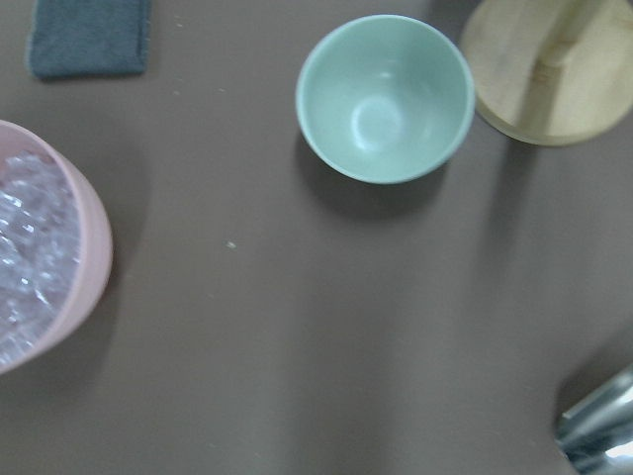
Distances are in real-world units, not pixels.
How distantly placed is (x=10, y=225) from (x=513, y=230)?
427 millimetres

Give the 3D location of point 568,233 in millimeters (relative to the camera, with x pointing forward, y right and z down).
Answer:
(374, 205, -3)

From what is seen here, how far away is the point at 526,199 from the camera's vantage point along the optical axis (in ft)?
1.252

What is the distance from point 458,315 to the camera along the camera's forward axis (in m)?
0.380

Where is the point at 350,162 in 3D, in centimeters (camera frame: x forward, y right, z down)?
(38.7, 2.8, -6.2)

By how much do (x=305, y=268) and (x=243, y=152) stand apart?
122 mm

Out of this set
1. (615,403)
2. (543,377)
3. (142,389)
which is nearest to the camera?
(615,403)

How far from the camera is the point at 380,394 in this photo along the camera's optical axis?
382 mm

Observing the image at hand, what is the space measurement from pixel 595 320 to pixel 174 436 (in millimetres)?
368

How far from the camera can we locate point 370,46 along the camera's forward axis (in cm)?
38.4

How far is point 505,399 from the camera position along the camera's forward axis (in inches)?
14.46

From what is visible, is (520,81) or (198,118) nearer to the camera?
(520,81)

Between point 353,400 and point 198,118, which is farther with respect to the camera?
point 198,118

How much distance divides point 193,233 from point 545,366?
0.321m

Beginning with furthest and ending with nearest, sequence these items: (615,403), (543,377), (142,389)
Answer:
(142,389) > (543,377) > (615,403)

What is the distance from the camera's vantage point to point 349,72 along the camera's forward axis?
396mm

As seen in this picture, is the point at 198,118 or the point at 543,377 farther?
the point at 198,118

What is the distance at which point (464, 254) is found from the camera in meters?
0.384

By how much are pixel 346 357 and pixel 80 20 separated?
418mm

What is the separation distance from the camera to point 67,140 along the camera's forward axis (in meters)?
0.453

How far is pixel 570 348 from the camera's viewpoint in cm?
36.4

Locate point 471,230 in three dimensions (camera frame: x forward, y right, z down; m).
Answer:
(0.386, 0.129, -0.005)

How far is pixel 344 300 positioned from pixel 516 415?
164 mm
